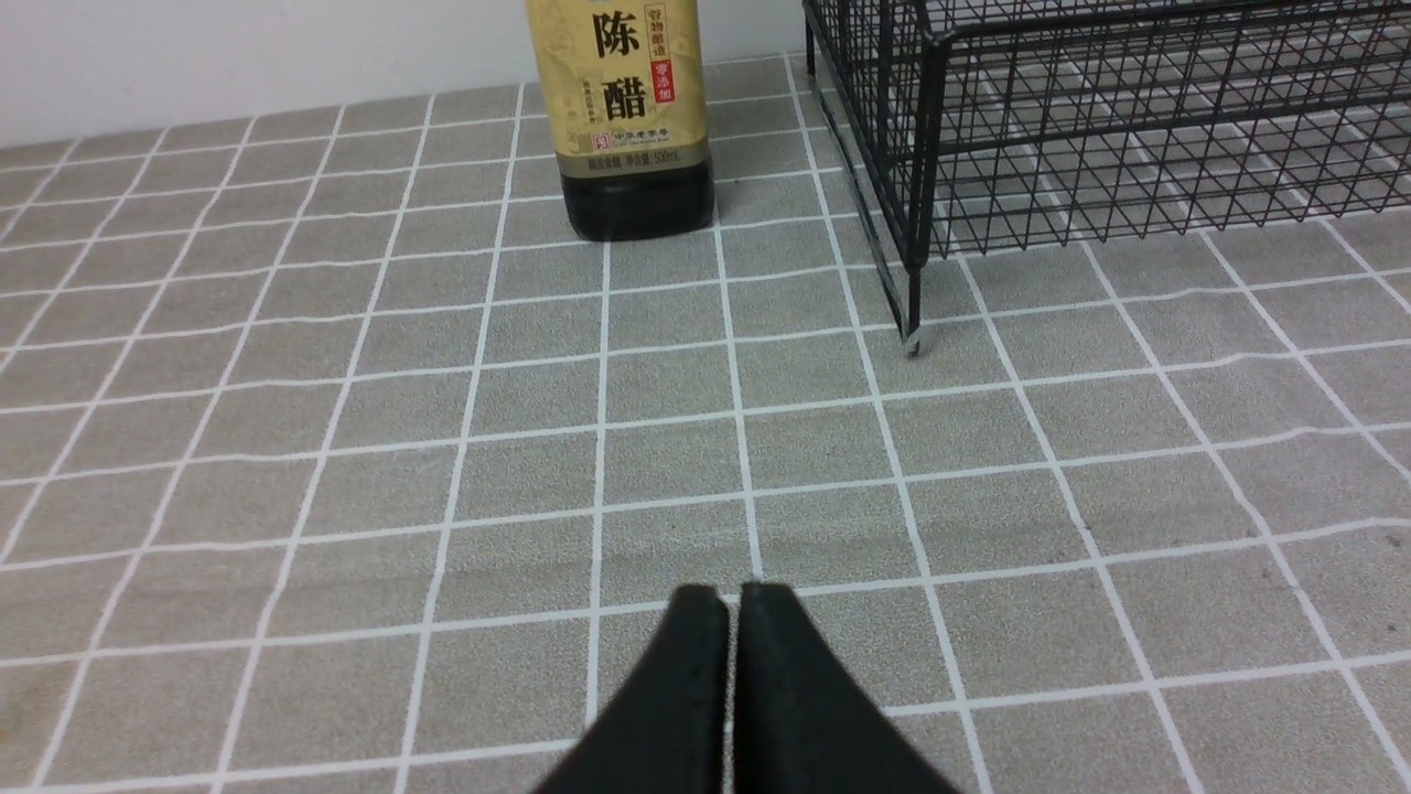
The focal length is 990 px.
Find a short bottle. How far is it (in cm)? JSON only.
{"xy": [614, 45], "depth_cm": 37.3}
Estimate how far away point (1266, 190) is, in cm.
42.5
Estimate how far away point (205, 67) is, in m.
0.535
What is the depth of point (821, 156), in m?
0.485
